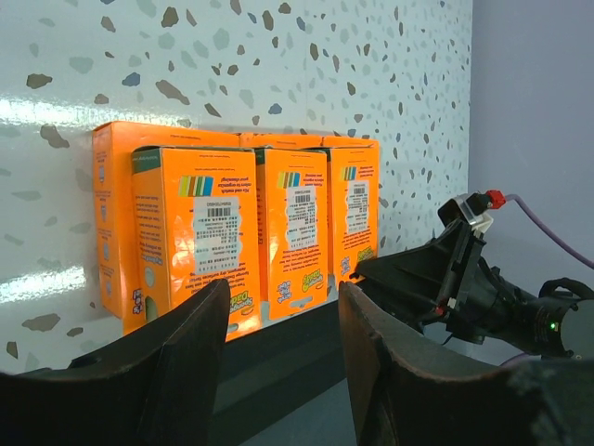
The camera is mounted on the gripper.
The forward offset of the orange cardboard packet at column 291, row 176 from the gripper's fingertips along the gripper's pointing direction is 13.4 centimeters.
